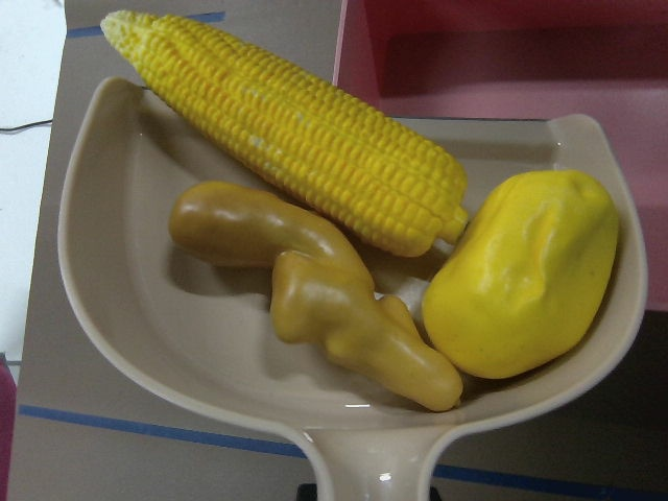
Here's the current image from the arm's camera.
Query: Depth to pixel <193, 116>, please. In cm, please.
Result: 19.9 cm
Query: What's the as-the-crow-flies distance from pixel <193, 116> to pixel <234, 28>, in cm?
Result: 32.6 cm
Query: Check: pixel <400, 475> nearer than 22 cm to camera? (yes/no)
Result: yes
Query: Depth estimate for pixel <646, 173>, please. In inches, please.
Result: 14.2 in
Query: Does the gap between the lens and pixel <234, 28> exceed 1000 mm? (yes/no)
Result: no
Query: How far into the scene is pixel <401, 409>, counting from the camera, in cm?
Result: 18.4 cm
